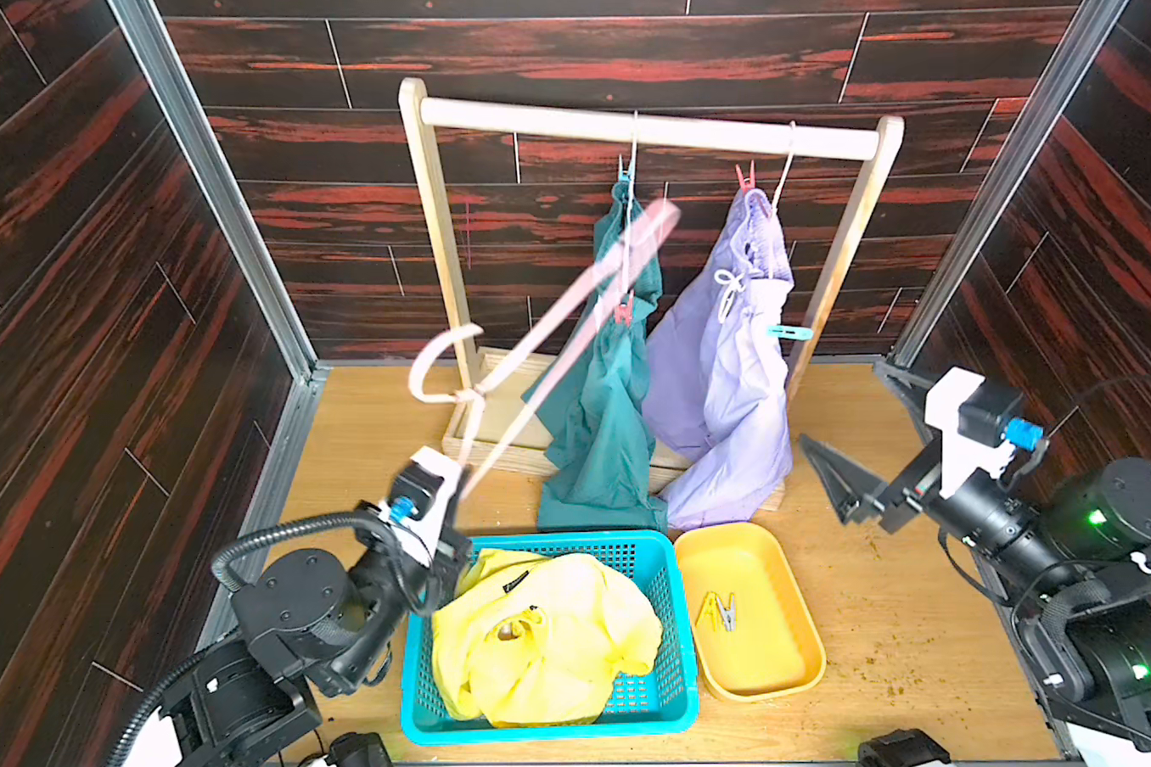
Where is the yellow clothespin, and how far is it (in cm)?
(710, 613), 89.4 cm
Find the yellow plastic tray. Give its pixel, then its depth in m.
(754, 622), 0.888 m
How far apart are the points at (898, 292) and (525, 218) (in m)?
0.692
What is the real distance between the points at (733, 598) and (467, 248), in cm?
69.8
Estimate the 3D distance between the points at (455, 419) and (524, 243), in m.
0.319
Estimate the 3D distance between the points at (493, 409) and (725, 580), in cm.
50.3
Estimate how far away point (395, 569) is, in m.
0.467
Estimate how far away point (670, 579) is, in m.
0.837
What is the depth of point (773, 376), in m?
0.690
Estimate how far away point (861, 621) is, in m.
0.904
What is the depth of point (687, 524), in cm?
97.6
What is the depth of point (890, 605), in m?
0.913
